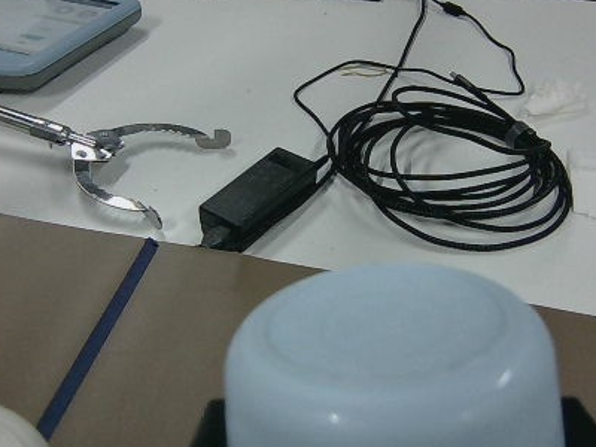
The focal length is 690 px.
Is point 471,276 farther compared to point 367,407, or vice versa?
point 471,276

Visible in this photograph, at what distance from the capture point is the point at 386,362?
4.37 inches

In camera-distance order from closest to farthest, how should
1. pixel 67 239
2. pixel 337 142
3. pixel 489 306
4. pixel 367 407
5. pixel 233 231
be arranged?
pixel 367 407 → pixel 489 306 → pixel 67 239 → pixel 233 231 → pixel 337 142

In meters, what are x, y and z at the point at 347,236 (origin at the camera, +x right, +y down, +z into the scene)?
(0.042, 0.011, 0.584)

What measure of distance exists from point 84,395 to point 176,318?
6.6 centimetres

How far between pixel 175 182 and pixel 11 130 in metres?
0.20

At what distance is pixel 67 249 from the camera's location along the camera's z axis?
46.4 cm

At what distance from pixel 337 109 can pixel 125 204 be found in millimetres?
255

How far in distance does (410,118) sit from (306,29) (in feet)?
0.84

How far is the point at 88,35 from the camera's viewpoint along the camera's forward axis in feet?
2.60

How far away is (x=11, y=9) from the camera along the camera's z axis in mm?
853

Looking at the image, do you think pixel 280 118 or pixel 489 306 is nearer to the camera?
pixel 489 306

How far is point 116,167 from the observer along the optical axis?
2.159ft

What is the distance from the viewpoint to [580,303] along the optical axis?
525 mm

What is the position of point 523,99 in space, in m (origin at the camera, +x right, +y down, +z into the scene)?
(0.250, -0.138, 0.748)

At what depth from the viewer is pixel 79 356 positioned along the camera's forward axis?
15.72 inches

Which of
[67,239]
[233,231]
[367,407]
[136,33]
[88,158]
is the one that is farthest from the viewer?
[136,33]

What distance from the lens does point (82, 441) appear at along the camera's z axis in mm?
360

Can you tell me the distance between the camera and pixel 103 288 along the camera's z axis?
0.44 m

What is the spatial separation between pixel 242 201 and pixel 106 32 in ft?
1.19

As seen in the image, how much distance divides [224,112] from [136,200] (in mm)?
158

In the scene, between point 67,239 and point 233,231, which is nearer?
point 67,239

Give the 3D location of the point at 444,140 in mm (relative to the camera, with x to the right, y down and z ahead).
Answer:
(147, -83, 682)
